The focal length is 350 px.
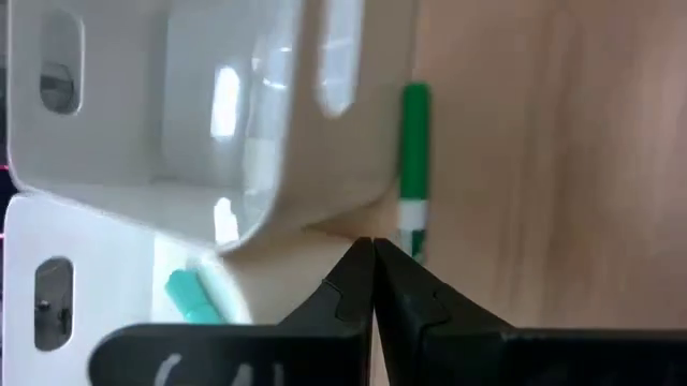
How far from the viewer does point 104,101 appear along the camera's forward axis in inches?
8.31

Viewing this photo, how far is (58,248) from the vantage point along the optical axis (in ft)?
0.662

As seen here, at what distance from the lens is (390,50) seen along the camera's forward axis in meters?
0.130

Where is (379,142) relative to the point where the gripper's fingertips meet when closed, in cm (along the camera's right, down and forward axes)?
(0.2, -3.9, 2.0)

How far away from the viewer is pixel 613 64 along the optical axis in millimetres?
105

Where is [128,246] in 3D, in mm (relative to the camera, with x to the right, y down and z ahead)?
(-146, 34, 232)

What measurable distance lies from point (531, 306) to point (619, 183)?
4.8cm

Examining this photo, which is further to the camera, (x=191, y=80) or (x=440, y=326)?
(x=191, y=80)

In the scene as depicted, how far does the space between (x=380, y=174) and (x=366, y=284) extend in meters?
0.068

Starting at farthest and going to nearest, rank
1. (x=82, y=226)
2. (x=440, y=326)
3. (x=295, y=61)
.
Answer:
(x=82, y=226) → (x=295, y=61) → (x=440, y=326)

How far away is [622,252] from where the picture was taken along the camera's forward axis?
104 mm

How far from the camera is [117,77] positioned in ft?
0.708

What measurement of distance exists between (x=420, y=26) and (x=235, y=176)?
122 millimetres

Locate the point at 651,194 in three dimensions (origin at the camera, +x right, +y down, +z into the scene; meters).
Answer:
(0.089, 0.000, 0.100)

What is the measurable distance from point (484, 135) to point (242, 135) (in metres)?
0.128

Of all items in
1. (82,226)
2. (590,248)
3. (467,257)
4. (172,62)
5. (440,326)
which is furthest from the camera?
(172,62)

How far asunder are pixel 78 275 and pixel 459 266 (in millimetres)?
225

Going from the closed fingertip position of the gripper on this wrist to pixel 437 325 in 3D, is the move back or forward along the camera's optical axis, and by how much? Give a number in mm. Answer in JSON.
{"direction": "back", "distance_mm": 51}

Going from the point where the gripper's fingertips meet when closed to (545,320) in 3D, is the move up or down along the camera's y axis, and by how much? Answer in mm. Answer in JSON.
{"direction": "down", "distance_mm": 23}

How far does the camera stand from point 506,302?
0.122 m

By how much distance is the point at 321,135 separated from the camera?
99 millimetres

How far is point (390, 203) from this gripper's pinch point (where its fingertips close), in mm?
41

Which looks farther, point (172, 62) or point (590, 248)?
point (172, 62)

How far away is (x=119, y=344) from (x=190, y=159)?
7.93 inches

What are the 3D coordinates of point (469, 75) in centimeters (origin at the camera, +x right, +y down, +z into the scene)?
(4.6, -4.5, 12.9)

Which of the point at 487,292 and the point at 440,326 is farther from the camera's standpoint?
the point at 487,292

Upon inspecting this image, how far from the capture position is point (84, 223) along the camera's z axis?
0.205 metres
